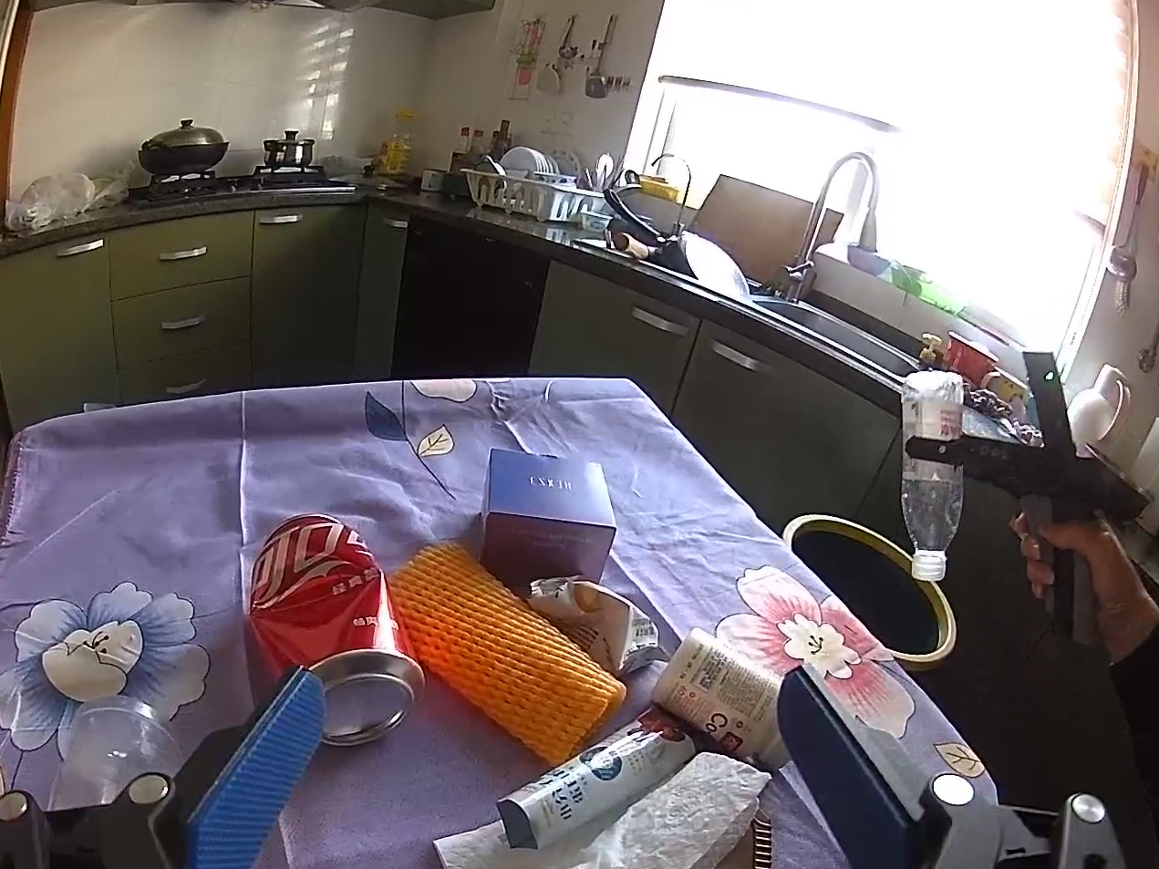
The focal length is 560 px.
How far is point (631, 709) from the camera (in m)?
0.287
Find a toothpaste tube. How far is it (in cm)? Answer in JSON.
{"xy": [612, 774], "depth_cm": 22.5}
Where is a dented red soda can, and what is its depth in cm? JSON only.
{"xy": [324, 614], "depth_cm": 23.5}
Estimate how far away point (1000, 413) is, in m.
0.843
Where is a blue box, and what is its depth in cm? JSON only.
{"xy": [546, 507], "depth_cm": 33.3}
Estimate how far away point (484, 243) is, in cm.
128.0
